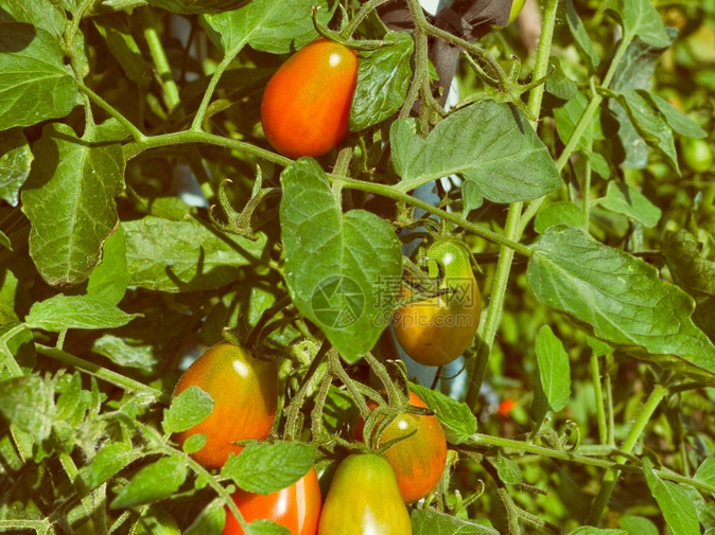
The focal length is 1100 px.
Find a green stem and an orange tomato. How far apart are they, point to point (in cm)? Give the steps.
Green stem: at (580, 127), depth ≈ 51.8 cm
Orange tomato: at (230, 400), depth ≈ 39.9 cm
Gap in the image plane ≈ 19.0 cm
Depth gap = 51.8 - 39.9 = 11.9 cm
Distance = sqrt(gap in the image plane^2 + depth gap^2) = sqrt(19.0^2 + 11.9^2) = 22.4 cm
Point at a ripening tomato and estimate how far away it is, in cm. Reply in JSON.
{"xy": [364, 525], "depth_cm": 38.7}
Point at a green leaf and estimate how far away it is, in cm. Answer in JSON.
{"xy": [625, 304], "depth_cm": 40.4}
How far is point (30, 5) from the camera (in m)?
0.400
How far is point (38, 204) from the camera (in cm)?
40.6
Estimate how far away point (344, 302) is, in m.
0.345
